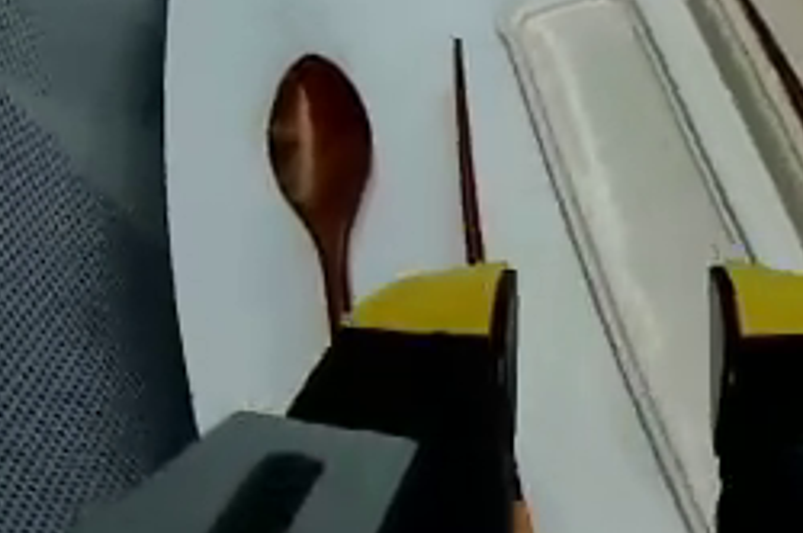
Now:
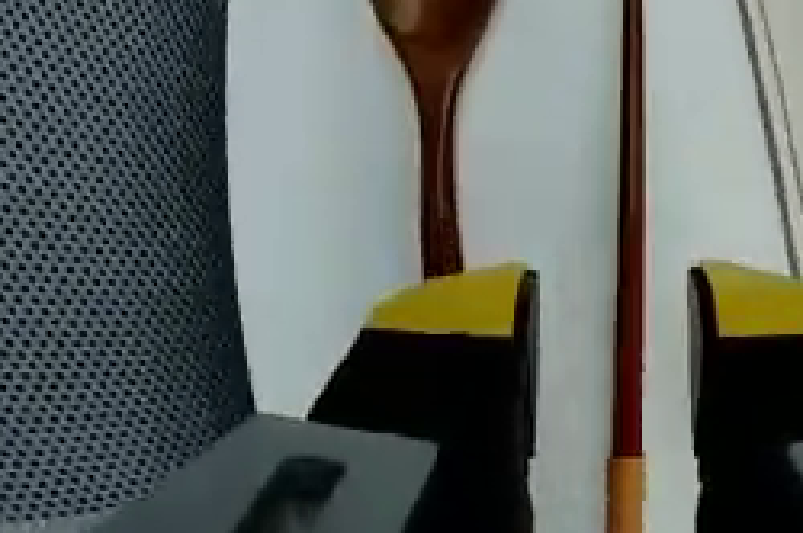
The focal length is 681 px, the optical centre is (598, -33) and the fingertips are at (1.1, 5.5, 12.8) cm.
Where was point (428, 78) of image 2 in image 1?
[325, 233]
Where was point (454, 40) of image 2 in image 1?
[341, 206]
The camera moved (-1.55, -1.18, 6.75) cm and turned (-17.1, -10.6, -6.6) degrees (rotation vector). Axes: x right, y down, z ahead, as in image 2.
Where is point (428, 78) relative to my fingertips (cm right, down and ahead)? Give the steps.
In image 1: (325, 233)
Lens distortion: too large to triangulate
Estimated depth: about 16.7 cm
Right of the camera: about -4.3 cm
Down from the camera: about 2.8 cm
Offset = (right, down, depth) - fingertips = (-4.3, 2.8, 16.7) - (1.1, 5.5, 12.8) = (-5.4, -2.7, 3.9) cm
Between the fingers? no
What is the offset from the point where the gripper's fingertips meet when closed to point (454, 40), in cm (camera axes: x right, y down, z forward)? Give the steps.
In image 1: (341, 206)
Lens distortion: too large to triangulate
Estimated depth: about 17.0 cm
Right of the camera = (x - centre x) * depth / focal length = (454 - 598) * 17.0 / 681 = -3.6 cm
Down from the camera = (y - centre y) * depth / focal length = (40 - (-33)) * 17.0 / 681 = 1.8 cm
Offset = (right, down, depth) - fingertips = (-3.6, 1.8, 17.0) - (1.1, 5.5, 12.8) = (-4.7, -3.7, 4.2) cm
Between the fingers? no
